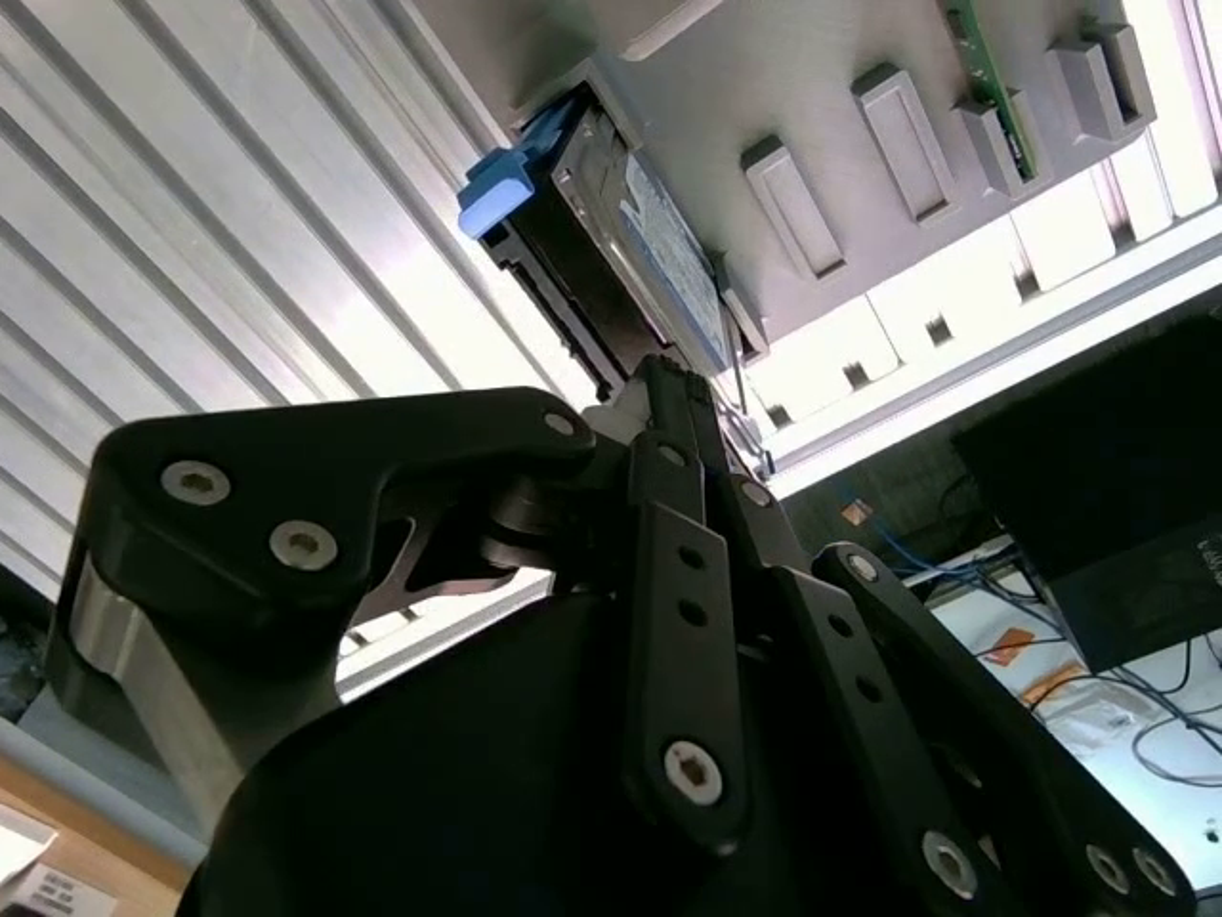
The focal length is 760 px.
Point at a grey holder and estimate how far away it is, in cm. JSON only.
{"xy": [884, 94], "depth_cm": 26.9}
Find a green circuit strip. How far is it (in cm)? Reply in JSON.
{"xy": [986, 85], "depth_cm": 25.8}
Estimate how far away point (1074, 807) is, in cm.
8.2
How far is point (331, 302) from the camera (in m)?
0.337
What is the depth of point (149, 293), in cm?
33.7
